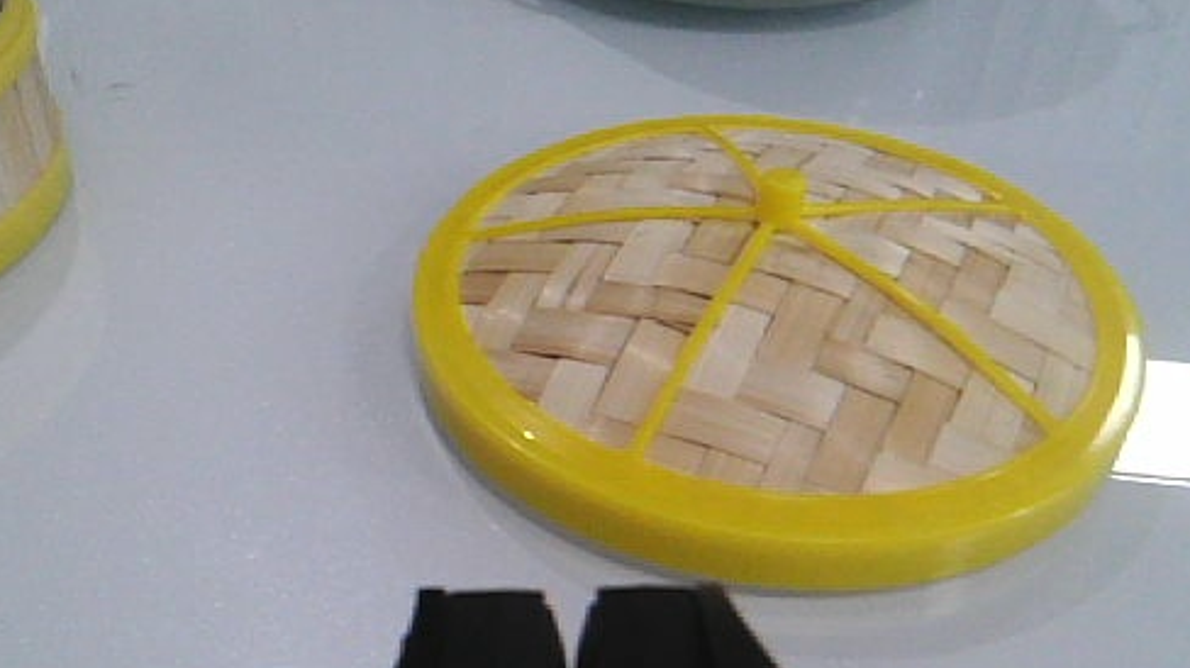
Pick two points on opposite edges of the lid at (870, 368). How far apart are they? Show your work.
True span ≈ 20.3 cm
Opposite edges: (416, 292), (1133, 412)
Span in pixels = √((1133 - 416)² + (412 - 292)²) = 727 px
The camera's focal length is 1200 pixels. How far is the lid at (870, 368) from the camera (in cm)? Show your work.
Depth = focal length × true span / span in pixels = 1200 × 20.3 / 727 = 33.5 cm
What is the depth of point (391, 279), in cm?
39.8
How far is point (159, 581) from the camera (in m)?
0.293
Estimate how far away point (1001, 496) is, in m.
0.298
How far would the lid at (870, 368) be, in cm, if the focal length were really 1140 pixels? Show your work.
Depth = focal length × true span / span in pixels = 1140 × 20.3 / 727 = 31.8 cm
